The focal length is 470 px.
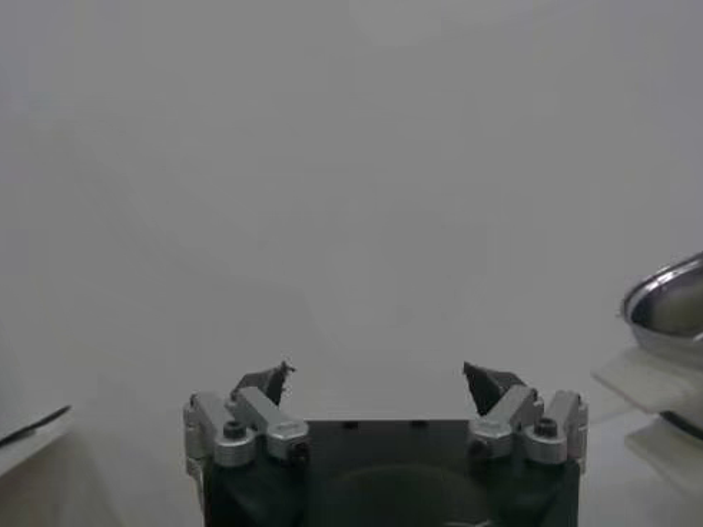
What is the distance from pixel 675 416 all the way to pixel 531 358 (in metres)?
0.293

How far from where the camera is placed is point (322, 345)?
616 millimetres

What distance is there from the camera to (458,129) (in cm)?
58.4

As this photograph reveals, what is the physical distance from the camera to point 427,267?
1.982ft

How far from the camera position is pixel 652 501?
47.9 centimetres

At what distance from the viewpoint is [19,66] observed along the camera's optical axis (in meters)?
0.573

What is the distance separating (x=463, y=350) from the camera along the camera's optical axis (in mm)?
619

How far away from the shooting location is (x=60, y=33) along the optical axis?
1.863ft

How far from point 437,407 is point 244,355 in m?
0.266

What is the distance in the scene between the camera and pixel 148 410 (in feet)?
2.050

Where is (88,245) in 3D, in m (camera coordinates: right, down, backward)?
(-0.336, -0.023, -0.597)

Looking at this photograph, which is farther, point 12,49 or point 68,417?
point 68,417

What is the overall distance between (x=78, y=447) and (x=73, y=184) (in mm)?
352

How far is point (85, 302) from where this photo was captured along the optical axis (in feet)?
1.990

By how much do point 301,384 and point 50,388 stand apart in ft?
1.096

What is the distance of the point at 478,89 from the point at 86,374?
2.046 ft

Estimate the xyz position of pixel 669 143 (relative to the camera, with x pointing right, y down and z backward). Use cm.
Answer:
(40.0, -15.0, -58.8)

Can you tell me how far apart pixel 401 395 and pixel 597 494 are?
9.72 inches

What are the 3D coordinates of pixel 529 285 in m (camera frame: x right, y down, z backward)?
(0.230, 0.029, -0.610)
